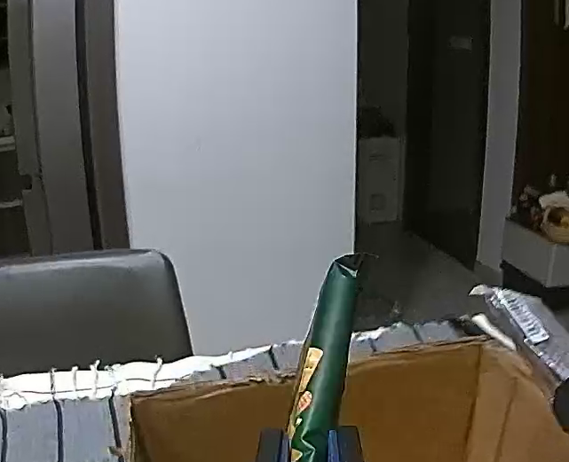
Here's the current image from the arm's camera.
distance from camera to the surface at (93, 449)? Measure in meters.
0.45 m
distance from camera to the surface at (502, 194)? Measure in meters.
2.55 m
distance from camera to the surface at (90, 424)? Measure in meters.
0.49 m
